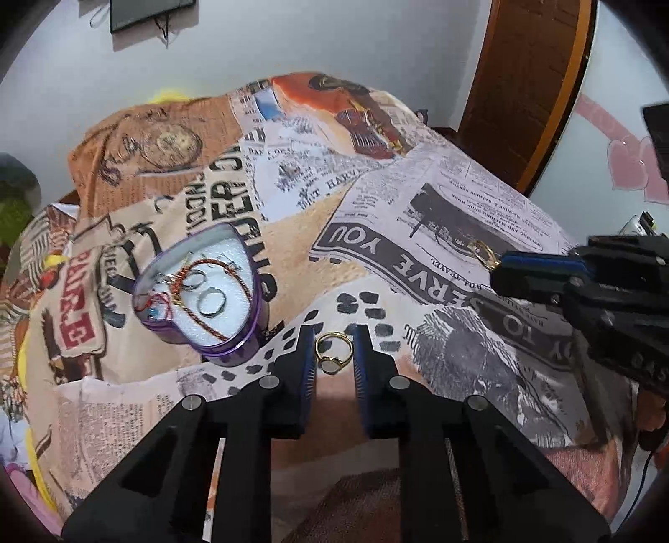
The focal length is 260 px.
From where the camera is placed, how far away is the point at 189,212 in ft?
0.731

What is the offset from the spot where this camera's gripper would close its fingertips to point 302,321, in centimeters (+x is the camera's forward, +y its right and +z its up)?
(1.5, -1.9, 0.4)

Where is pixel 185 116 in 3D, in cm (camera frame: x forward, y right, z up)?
(42.2, -33.1, 33.8)

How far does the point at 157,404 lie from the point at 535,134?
6.500 feet

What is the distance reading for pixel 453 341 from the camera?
127 millimetres

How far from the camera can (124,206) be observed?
0.977ft

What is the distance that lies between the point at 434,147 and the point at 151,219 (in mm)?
419

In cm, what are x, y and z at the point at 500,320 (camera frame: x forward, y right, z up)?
(13.3, 10.2, -3.1)

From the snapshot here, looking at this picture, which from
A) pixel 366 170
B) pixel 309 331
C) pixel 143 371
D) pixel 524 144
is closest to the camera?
pixel 309 331

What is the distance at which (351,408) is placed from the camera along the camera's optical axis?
104mm

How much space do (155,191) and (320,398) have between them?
1.301ft

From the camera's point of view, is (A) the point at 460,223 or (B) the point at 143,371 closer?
(B) the point at 143,371

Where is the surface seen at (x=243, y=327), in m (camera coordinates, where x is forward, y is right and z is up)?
(0.138, -0.052, -0.034)

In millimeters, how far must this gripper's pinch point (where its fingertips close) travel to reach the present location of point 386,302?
35

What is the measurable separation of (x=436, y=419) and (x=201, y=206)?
255 mm

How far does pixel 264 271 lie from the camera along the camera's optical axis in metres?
0.196

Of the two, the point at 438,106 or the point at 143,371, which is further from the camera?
the point at 438,106

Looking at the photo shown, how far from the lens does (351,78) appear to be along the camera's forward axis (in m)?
1.183

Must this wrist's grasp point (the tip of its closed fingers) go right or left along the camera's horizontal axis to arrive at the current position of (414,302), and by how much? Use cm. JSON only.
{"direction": "right", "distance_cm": 4.7}

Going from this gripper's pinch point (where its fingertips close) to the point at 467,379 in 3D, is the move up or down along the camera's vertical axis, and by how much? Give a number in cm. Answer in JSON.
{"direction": "down", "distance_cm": 2.2}

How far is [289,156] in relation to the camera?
0.301m

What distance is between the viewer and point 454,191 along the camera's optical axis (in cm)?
25.3

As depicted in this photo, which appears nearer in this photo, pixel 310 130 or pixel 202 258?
pixel 202 258

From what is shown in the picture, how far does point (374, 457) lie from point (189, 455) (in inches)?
3.01

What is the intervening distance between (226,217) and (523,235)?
296 mm

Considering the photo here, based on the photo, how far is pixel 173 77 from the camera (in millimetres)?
742

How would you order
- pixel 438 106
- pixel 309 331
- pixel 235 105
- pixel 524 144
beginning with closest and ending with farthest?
1. pixel 309 331
2. pixel 235 105
3. pixel 524 144
4. pixel 438 106
